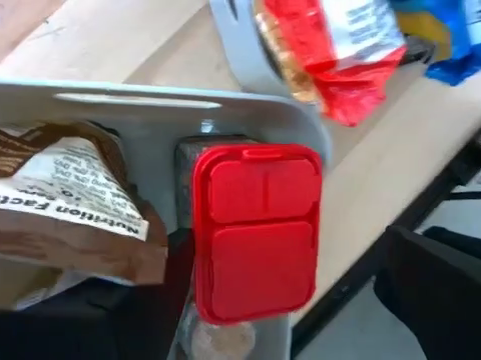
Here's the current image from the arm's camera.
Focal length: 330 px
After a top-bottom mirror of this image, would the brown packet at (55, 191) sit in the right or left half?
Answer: Left.
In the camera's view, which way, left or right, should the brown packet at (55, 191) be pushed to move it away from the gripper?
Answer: Left.
